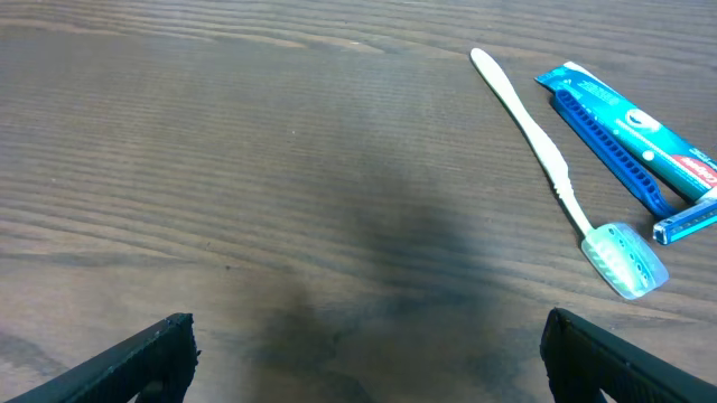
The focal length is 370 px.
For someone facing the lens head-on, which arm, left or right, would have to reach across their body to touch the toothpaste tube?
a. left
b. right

b

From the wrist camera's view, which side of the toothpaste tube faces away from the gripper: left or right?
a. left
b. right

b

